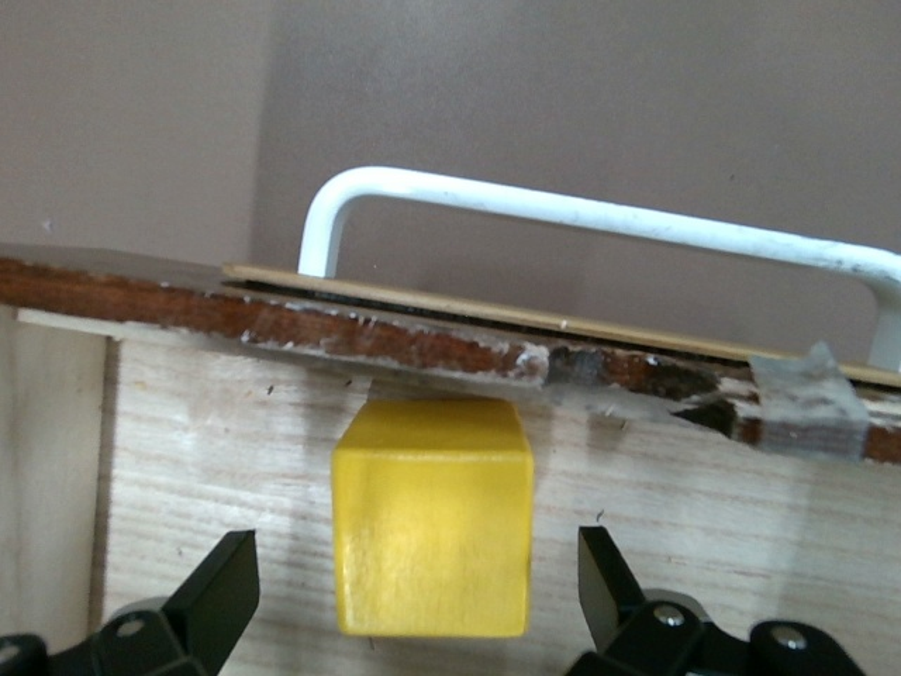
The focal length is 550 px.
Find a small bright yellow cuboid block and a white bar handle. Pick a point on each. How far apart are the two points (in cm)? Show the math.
Small bright yellow cuboid block: at (430, 475), depth ≈ 12.6 cm
White bar handle: at (874, 266), depth ≈ 13.4 cm
Difference across the image ≈ 12.1 cm
Depth difference = 13.4 - 12.6 = 0.8 cm
Straight-line distance = sqrt(difference across the image^2 + depth difference^2) = sqrt(12.1^2 + 0.8^2) = 12.1 cm
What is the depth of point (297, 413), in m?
0.177
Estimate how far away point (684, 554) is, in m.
0.182
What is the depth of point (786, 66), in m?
0.254
